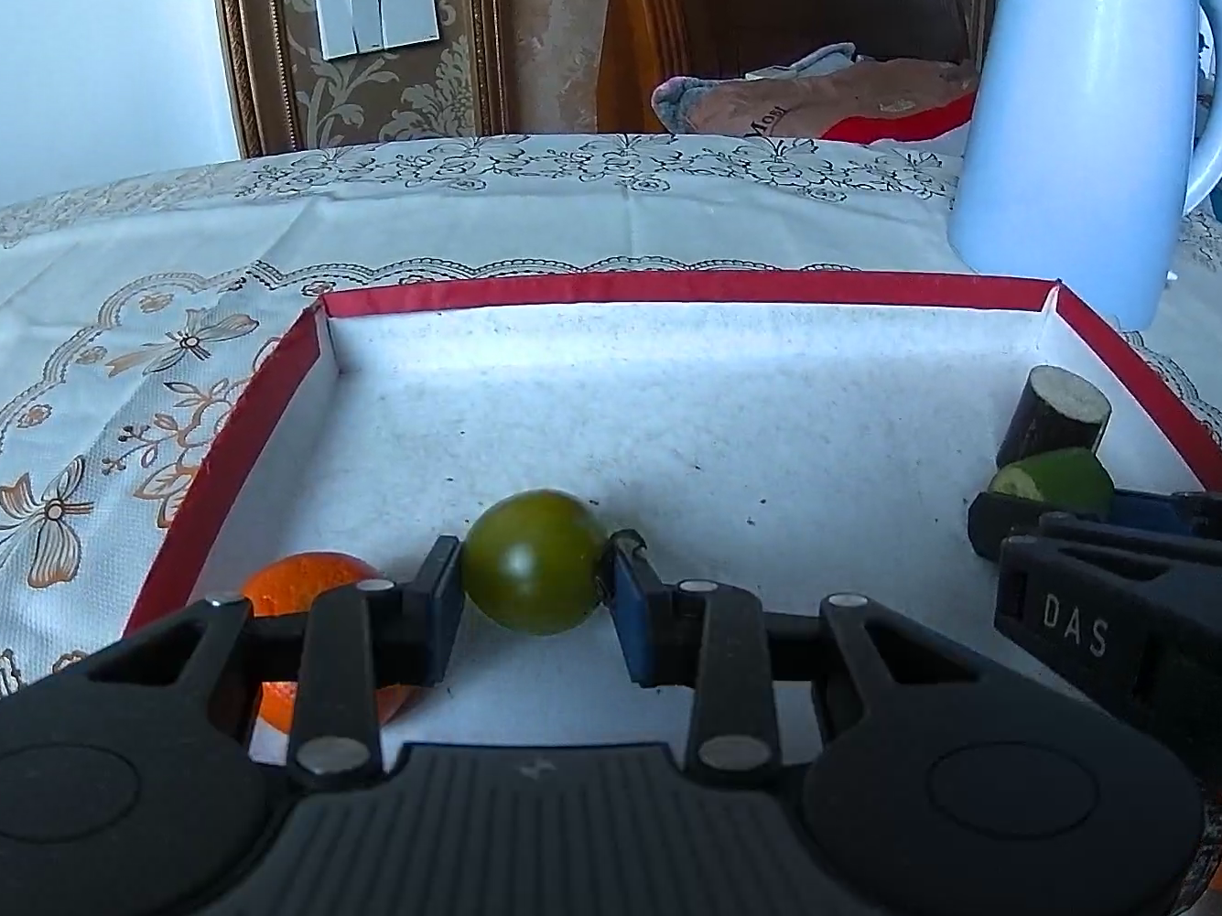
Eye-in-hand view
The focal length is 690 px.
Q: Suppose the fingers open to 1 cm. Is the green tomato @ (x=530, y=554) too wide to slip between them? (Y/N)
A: Y.
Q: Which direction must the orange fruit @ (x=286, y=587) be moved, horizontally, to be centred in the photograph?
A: Right.
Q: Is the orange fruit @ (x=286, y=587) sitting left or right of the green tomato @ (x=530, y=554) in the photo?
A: Left.
